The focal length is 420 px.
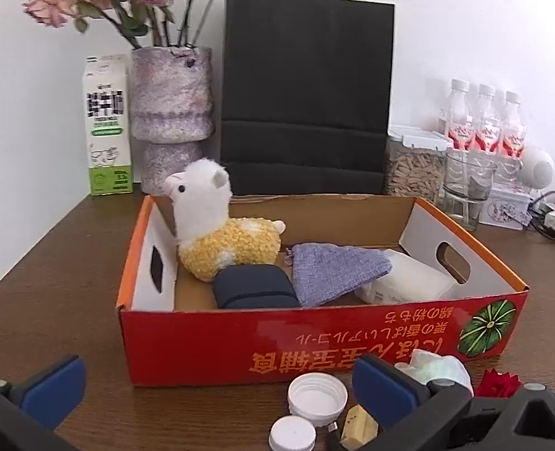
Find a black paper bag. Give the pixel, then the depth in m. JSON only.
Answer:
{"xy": [305, 91], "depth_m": 0.600}

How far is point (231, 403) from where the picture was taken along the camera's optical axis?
10.77 inches

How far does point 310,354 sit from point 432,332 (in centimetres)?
9.8

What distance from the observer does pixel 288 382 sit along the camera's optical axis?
298 millimetres

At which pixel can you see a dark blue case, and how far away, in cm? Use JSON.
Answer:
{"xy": [251, 285], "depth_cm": 36.6}

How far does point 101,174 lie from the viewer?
643 mm

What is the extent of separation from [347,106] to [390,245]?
8.57 inches

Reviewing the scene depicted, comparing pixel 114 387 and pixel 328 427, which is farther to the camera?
pixel 114 387

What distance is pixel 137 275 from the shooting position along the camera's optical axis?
30.0 cm

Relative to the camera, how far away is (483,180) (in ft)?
1.95

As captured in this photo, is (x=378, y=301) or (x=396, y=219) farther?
(x=396, y=219)

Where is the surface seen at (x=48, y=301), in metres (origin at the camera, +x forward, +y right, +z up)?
(0.365, -0.225, -0.074)

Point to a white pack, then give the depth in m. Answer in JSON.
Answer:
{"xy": [403, 277], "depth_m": 0.373}

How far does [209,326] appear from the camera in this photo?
259mm

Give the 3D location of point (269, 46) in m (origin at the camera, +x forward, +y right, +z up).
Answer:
(0.578, -0.006, 0.262)

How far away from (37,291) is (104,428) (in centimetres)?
21.0

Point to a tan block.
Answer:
(358, 424)

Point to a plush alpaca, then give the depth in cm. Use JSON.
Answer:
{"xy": [218, 226], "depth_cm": 40.4}

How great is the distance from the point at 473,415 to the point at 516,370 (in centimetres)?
30.4

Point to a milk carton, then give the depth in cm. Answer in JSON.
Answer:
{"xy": [108, 131], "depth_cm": 62.1}

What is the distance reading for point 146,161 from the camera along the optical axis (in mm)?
642

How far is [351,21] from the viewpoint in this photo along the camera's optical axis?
56.1cm

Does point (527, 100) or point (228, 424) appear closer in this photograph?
point (228, 424)
